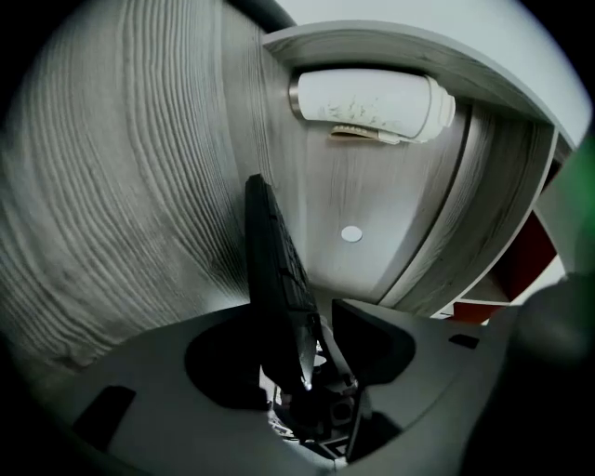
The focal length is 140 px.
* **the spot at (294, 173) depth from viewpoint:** 212 mm
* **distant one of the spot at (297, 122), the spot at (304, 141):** the spot at (304, 141)
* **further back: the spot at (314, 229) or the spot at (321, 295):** the spot at (321, 295)
